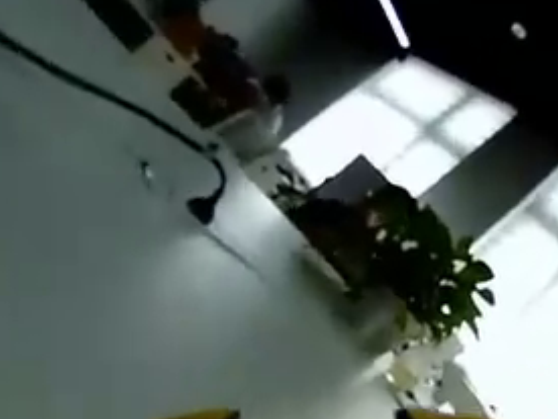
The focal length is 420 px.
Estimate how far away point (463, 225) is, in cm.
288.9
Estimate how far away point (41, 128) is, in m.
0.255
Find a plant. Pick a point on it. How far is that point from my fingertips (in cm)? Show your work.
Where the fingertips would meet: at (313, 386), depth ≈ 12.4 cm
Plant: at (433, 272), depth ≈ 100.0 cm
Forward = object depth - fingertip depth = 100.0 - 12.4 = 87.6 cm
Right of the fingertips ≈ 27.3 cm
Down from the fingertips ≈ 6.8 cm
Total distance = sqrt(forward^2 + right^2 + down^2) = sqrt(87.6^2 + 27.3^2 + 6.8^2) = 92.0 cm
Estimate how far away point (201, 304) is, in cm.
32.6
